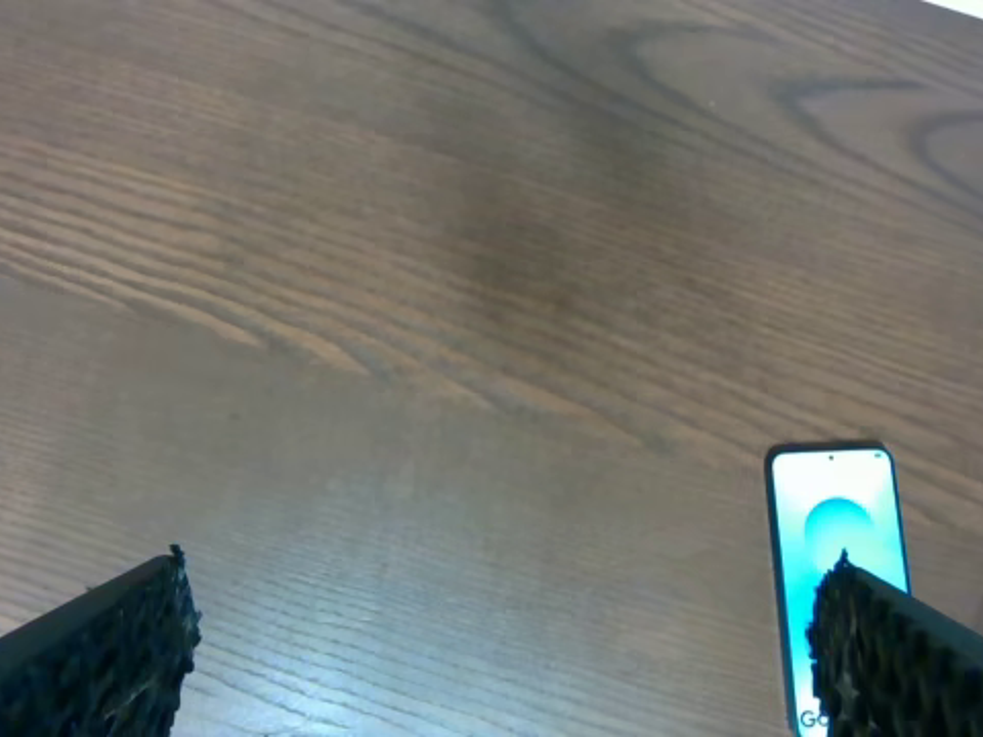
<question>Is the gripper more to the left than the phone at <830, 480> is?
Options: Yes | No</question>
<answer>Yes</answer>
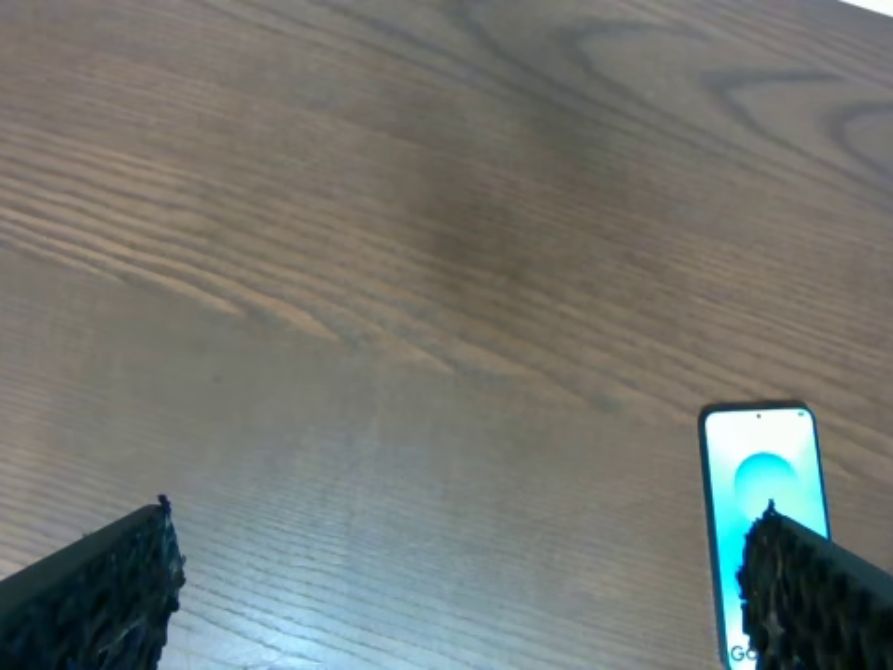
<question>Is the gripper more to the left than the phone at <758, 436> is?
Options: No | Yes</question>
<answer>Yes</answer>
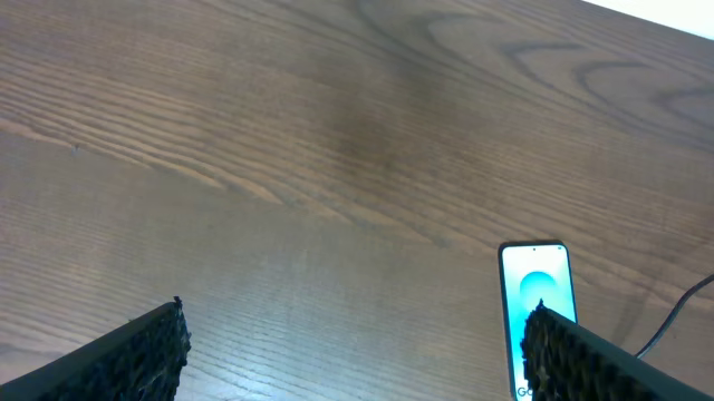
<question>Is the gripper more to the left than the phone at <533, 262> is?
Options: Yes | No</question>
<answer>Yes</answer>
